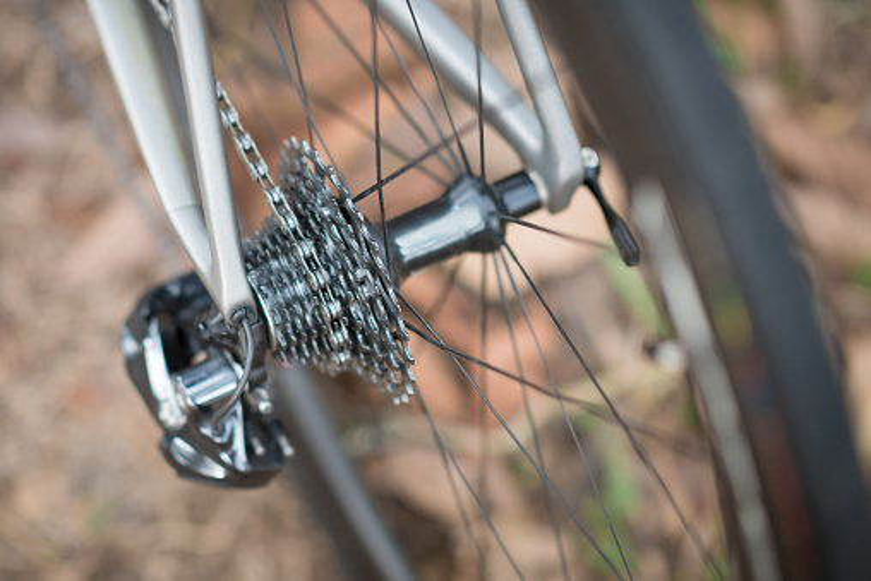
**Find the distance between the spot at pixel (616, 103) and the camera. Answer in centimeters. Answer in a sentence.**
From where the picture was taken, the spot at pixel (616, 103) is about 60.0 cm away.

**How far from the camera would you say the spot at pixel (789, 326) is in centimeters? Answer in a sentence.**
The camera depth at the spot at pixel (789, 326) is 59.0 cm.

**I want to know how far the quick release lever is from the camera. Answer in centimeters. Answer in a sentence.**
The camera sees the quick release lever at a depth of 60.6 cm.

**distance from camera to the spot at pixel (306, 329) in centimeters? Tell me briefly.**
The spot at pixel (306, 329) sits 57.7 cm from the camera.

**The spot at pixel (242, 311) is how far from the camera in centimeters? Answer in a sentence.**
The z-distance from the camera to the spot at pixel (242, 311) is 57.4 cm.

